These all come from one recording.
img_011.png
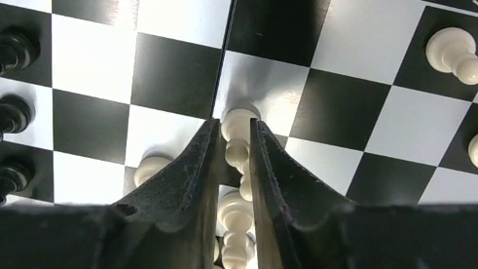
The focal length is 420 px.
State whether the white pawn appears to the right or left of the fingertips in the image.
Right.
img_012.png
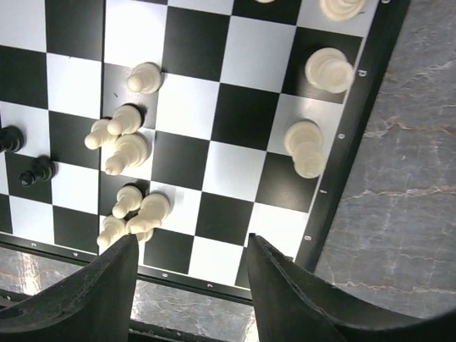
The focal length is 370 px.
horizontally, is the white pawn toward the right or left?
Right.
